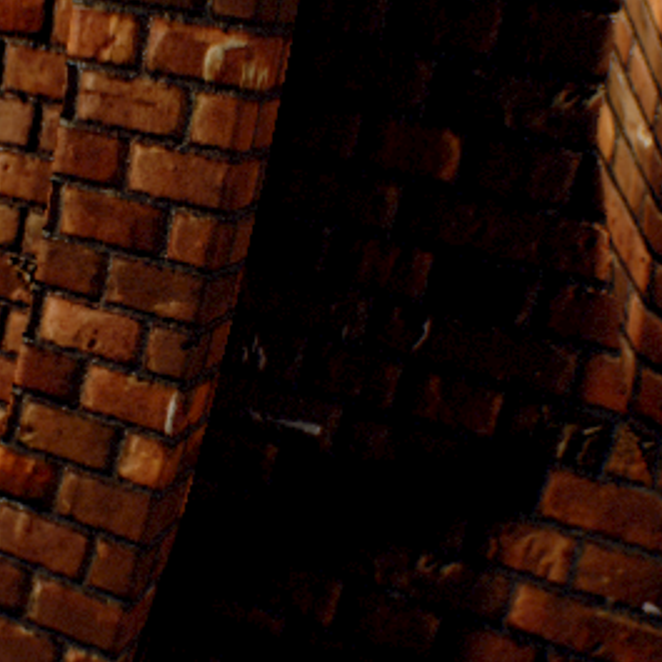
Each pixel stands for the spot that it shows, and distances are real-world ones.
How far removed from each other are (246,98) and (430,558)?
78 cm

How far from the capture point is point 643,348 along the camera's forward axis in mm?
1370

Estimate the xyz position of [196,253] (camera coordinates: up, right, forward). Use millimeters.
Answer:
(111, -198, 1111)

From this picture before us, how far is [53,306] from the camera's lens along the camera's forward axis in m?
1.15

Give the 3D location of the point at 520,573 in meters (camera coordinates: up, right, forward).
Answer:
(-0.37, 0.27, 1.34)

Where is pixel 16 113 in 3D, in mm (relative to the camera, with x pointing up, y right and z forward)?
(387, -560, 1320)

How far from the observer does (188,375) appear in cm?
114

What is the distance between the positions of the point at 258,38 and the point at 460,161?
381 millimetres

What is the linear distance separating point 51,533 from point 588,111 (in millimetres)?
994

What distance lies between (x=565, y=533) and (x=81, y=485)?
74 centimetres

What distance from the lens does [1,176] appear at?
135 cm

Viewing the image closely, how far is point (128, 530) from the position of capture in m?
1.16

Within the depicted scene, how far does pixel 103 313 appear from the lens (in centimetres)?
114

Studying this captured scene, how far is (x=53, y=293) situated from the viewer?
1.15m

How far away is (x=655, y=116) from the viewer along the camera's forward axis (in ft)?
4.83

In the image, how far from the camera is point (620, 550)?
1324 millimetres
